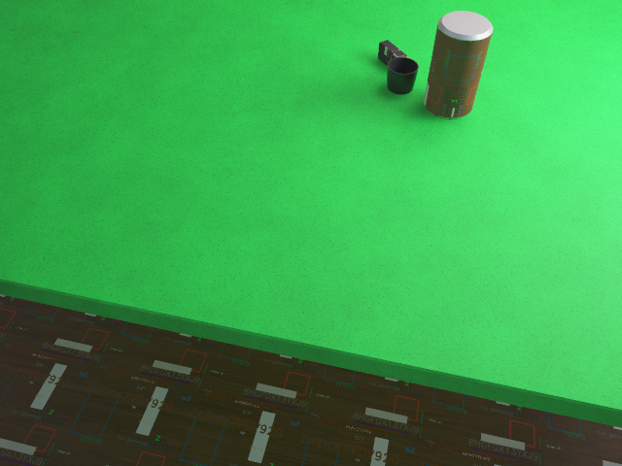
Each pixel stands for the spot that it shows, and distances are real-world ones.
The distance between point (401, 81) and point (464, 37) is 123 mm.
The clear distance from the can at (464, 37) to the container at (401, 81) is 20 mm.
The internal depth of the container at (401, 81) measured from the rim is 27 mm.
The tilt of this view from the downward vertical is 42°.
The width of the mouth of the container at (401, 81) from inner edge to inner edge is 39 mm.
